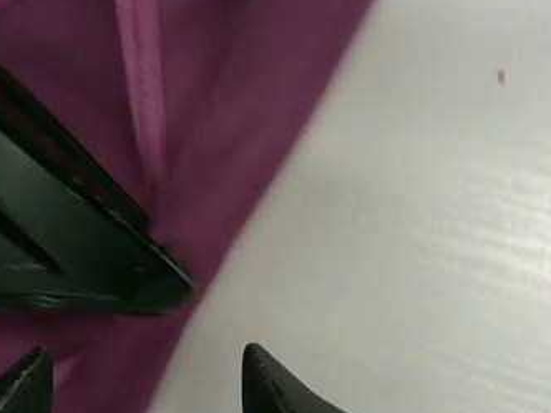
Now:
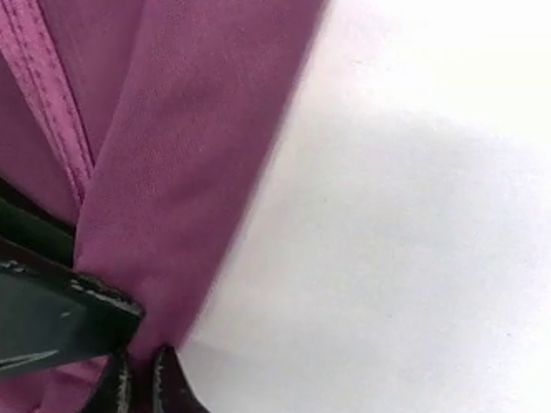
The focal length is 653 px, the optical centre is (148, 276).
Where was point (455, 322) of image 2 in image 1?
[402, 292]
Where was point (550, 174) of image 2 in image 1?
[477, 203]
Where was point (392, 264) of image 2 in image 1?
[367, 247]
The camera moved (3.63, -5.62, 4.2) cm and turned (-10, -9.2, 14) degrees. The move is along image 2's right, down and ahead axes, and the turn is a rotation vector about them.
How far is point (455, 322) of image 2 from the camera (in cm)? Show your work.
In image 1: (402, 292)
Lens distortion: small
Corrected for the turn = (402, 292) rotated by (10, 9.2, -14) degrees = (519, 92)
Shift in y = 92 − 322 = -230 px
Pixels from centre = 92 − 276 = -184 px
Depth = (focal length × move down − pixels from centre × move ahead) / shift = (653 × (-5.62) − (-184) × 4.2) / (-230) = (-3669.86 − (-772.8)) / (-230) = -2897.06 / (-230) = 12.6 cm
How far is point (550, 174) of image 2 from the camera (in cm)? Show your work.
In image 1: (477, 203)
Lens distortion: small
Corrected for the turn = (477, 203) rotated by (10, 9.2, -14) degrees = (594, -34)
Shift in y = -34 − 174 = -208 px
Pixels from centre = -34 − 276 = -310 px
Depth = (focal length × move down − pixels from centre × move ahead) / shift = (653 × (-5.62) − (-310) × 4.2) / (-208) = (-3669.86 − (-1302)) / (-208) = -2367.86 / (-208) = 11.4 cm
